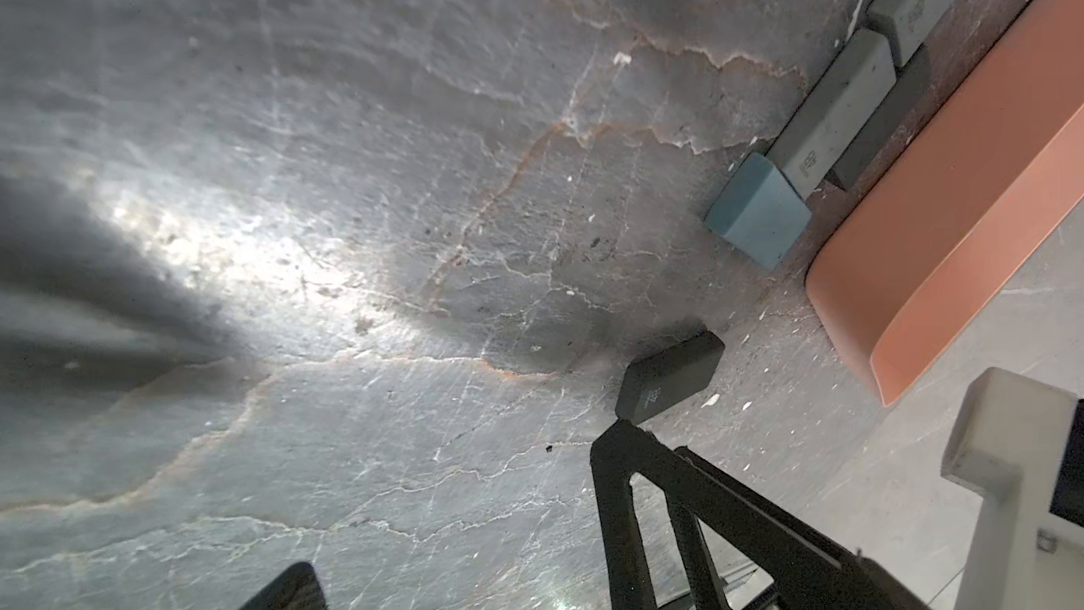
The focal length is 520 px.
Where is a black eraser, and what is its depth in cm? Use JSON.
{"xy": [670, 378], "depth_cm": 19.3}
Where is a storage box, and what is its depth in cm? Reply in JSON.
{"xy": [1050, 118], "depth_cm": 19.7}
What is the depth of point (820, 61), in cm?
15.4
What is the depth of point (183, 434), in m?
0.100
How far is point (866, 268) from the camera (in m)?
0.218
